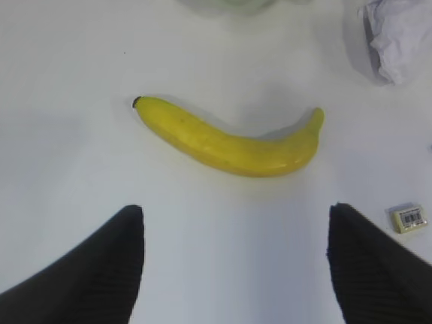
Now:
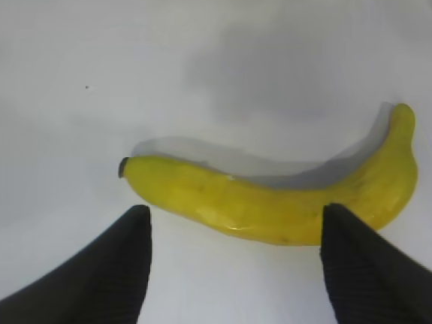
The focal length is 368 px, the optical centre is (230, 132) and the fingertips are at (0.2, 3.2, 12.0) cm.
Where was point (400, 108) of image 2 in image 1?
[316, 110]
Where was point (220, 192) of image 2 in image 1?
[193, 125]
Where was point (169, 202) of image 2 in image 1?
[160, 124]
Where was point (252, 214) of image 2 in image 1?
[209, 142]
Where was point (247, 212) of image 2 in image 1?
[207, 140]
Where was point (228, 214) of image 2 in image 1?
[196, 138]
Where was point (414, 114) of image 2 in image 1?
[324, 114]
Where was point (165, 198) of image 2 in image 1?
[158, 121]
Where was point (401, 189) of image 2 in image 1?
[306, 154]
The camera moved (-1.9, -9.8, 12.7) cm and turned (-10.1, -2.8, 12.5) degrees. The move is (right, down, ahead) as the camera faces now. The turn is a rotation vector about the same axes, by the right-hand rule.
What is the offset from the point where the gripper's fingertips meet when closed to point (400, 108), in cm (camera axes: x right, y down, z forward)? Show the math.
Match in image 1: (316, 110)
Lens distortion: small
Corrected for the turn = (316, 110) rotated by (10.1, 2.8, -12.5) degrees = (324, 22)
Disparity in y = 22 - 108 = -86 px
Pixels from centre = 22 - 132 = -110 px
Depth = (focal length × move down - pixels from centre × move ahead) / disparity = (368 × (-9.8) - (-110) × 12.7) / (-86) = (-3606.4 - (-1397)) / (-86) = -2209.4 / (-86) = 25.7 cm
Right of the camera = (x - centre x) × depth / focal length = (400 - 230) × 25.7 / 368 = 11.9 cm
Down from the camera = (y - centre y) × depth / focal length = (108 - 132) × 25.7 / 368 = -1.7 cm
From the fingertips = (right, down, depth) - fingertips = (11.9, -1.7, 25.7) - (0.2, 3.2, 12.0) = (11.7, -4.9, 13.7) cm
Is that point where the fingertips would close? no
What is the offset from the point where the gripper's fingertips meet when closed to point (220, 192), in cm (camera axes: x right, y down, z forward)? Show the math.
Match in image 1: (193, 125)
Lens distortion: small
Corrected for the turn = (193, 125) rotated by (10.1, 2.8, -12.5) degrees = (203, 66)
Disparity in y = 66 - 192 = -126 px
Pixels from centre = 66 - 132 = -66 px
Depth = (focal length × move down - pixels from centre × move ahead) / disparity = (368 × (-9.8) - (-66) × 12.7) / (-126) = (-3606.4 - (-838.2)) / (-126) = -2768.2 / (-126) = 22.0 cm
Right of the camera = (x - centre x) × depth / focal length = (220 - 230) × 22.0 / 368 = -0.6 cm
Down from the camera = (y - centre y) × depth / focal length = (192 - 132) × 22.0 / 368 = 3.6 cm
From the fingertips = (right, down, depth) - fingertips = (-0.6, 3.6, 22.0) - (0.2, 3.2, 12.0) = (-0.8, 0.4, 10.0) cm
Is that point where the fingertips would close? no
